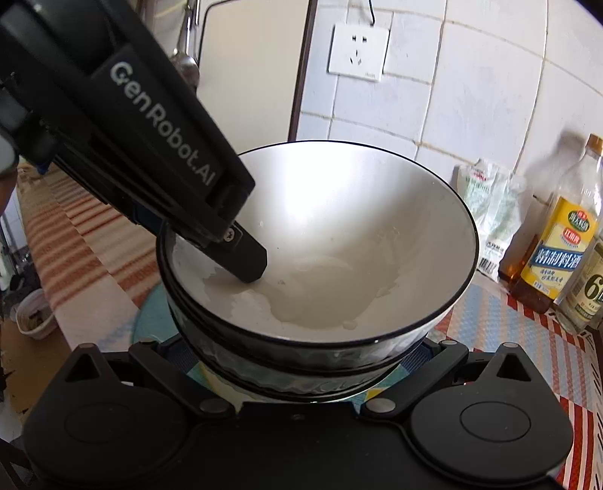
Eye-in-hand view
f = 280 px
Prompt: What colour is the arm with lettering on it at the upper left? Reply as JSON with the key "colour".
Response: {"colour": "black"}

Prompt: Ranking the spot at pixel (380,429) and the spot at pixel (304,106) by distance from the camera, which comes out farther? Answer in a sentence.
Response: The spot at pixel (304,106) is the more distant one.

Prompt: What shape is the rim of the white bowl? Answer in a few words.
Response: Round

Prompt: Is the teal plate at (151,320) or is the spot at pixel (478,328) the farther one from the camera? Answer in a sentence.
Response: The spot at pixel (478,328) is the more distant one.

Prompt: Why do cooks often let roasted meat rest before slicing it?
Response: Resting helps the meat hold on to its juices when it is cut.

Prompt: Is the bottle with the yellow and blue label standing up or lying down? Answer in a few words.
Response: Standing up

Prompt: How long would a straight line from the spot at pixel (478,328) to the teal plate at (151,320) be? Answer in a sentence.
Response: I get 12.5 inches.

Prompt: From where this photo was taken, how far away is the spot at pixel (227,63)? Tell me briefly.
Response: 17.2 inches.

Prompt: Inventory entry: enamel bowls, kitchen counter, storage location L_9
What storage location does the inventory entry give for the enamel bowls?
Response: The storage location given is L_9.

